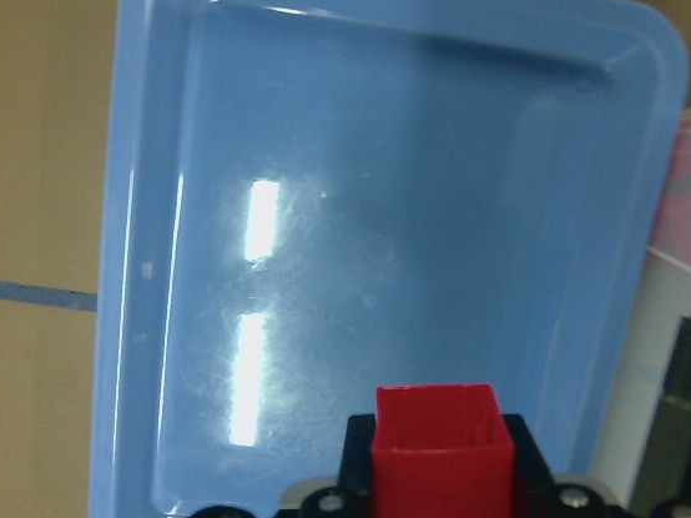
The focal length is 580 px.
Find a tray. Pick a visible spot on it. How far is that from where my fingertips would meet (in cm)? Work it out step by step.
Where the fingertips would meet: pixel (434, 449), depth ≈ 16.0 cm
Tray: pixel (363, 190), depth ≈ 29.5 cm
Ahead = object depth − fingertip depth = 29.5 − 16.0 = 13.5 cm
Right of the fingertips ≈ -2.6 cm
Down from the fingertips ≈ -8.4 cm
Total distance = √(ahead² + right² + down²) = √(13.5² + (-2.6)² + (-8.4)²) = 16.1 cm
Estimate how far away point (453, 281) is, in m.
0.308
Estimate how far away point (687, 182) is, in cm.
27.8
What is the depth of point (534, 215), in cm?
30.4
